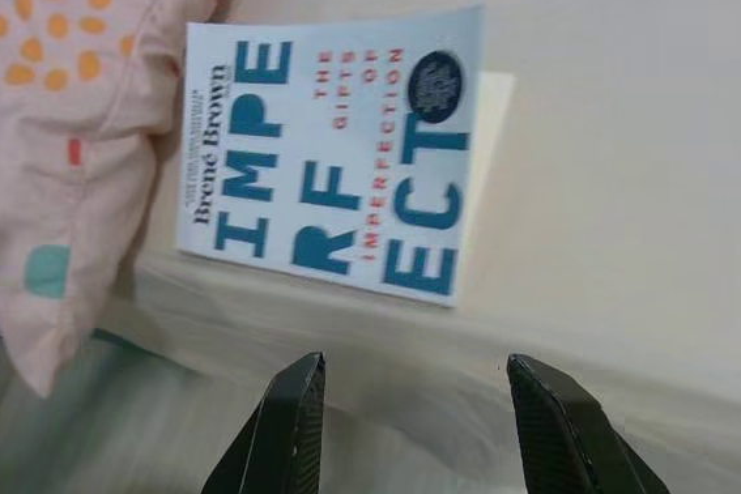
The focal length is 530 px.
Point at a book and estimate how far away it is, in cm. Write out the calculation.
Position in the image: (328, 131)
Endpoints: (320, 279), (335, 23)
Size in the image = sqrt((335 - 320)^2 + (279 - 23)^2) = 256 px
True size ≈ 15.2 cm
Depth = focal length * true size / size in the image = 530 * 15.2 / 256 = 31.5 cm
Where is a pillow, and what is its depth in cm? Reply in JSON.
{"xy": [67, 85], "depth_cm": 32.0}
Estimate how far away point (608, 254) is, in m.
0.266
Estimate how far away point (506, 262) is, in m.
0.277
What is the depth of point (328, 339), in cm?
36.1
